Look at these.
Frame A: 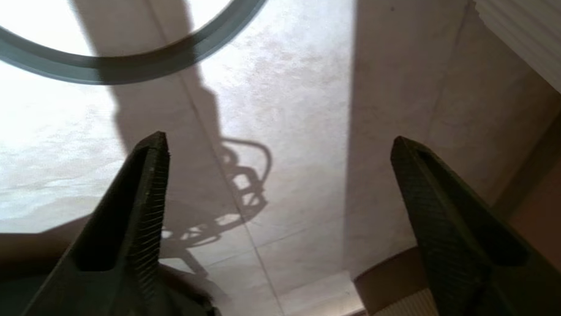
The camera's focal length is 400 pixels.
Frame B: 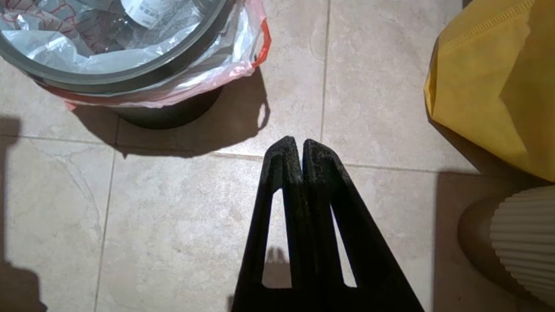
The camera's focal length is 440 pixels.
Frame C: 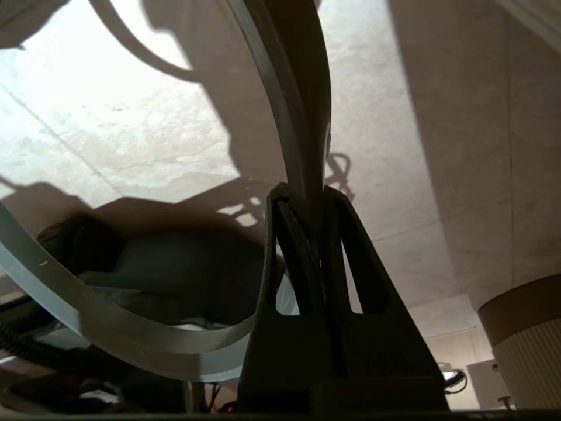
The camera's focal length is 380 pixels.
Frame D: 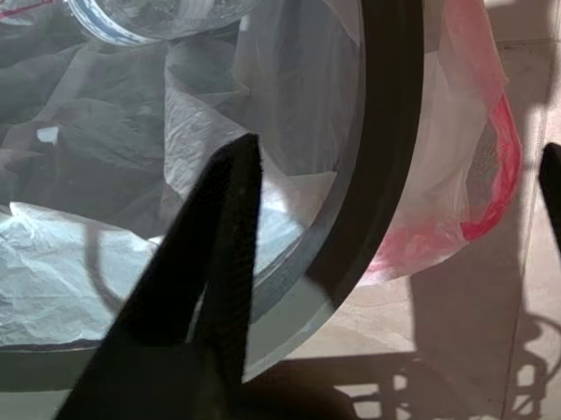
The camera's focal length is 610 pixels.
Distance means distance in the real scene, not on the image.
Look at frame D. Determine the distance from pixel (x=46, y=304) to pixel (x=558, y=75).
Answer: 0.366 m
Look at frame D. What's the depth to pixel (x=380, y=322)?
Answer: 0.595 m
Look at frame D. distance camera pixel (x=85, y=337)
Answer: 0.232 m
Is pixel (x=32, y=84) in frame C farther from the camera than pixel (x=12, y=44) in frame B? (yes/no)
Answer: Yes
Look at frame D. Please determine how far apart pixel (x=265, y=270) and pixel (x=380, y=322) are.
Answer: 0.431 m
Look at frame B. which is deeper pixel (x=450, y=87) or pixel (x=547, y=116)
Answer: Pixel (x=450, y=87)
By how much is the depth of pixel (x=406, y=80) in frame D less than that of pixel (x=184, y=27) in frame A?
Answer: 0.210 m
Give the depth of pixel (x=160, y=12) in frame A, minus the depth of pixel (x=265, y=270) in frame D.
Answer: 0.130 m
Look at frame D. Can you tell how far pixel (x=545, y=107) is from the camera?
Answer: 0.434 m
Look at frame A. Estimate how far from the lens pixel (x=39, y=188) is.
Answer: 0.421 m
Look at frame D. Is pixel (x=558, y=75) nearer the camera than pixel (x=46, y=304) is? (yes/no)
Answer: No
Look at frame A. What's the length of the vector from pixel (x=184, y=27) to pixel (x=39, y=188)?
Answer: 0.253 m
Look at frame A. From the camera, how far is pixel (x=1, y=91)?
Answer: 0.319 m
